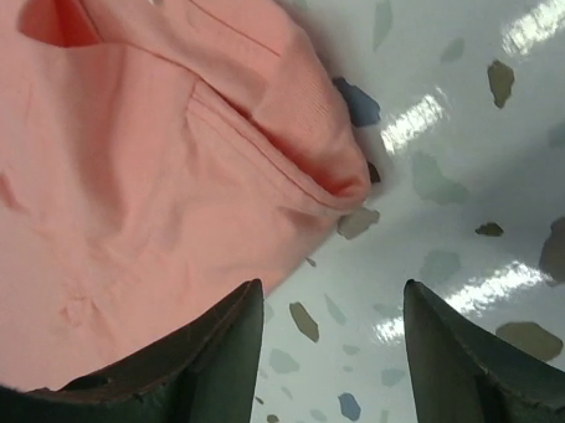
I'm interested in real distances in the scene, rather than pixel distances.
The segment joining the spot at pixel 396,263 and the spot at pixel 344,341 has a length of 50 mm.
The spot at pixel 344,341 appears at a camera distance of 208 mm.
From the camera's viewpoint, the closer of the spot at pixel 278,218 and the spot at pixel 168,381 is the spot at pixel 168,381.
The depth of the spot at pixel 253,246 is 203 mm.
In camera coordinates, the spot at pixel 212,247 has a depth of 225 mm.
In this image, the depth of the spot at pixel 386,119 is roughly 161 mm.
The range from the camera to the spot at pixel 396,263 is 177 mm.
